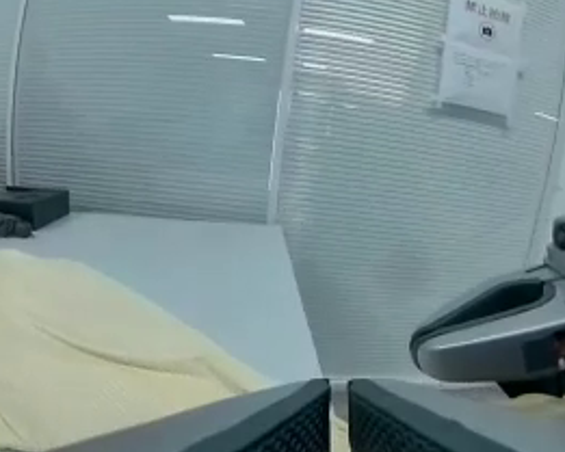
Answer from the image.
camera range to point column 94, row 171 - 116 centimetres
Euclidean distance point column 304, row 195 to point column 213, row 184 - 32 centimetres
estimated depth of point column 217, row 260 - 77 centimetres
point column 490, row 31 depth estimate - 94 centimetres
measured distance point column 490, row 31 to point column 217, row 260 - 122 centimetres
